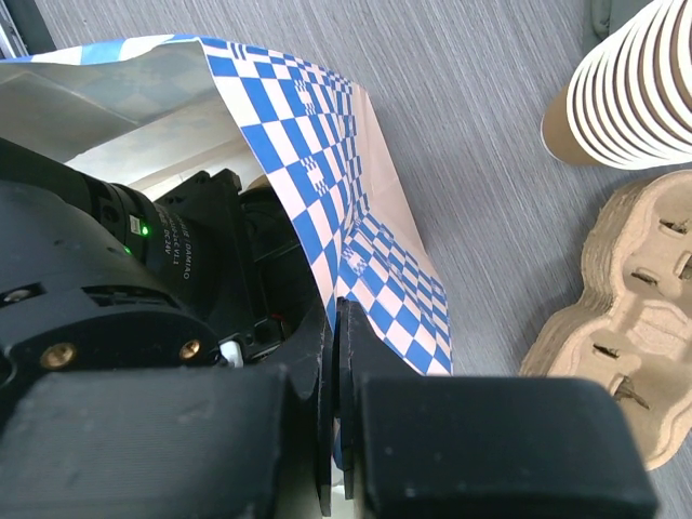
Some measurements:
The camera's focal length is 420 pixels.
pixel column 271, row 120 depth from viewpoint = 12.0 cm
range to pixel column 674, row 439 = 29.0 cm
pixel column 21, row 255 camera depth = 7.8 cm
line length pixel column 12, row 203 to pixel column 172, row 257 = 7.1 cm
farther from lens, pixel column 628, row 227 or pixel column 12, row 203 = Pixel column 628, row 227
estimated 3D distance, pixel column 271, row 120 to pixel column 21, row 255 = 6.9 cm
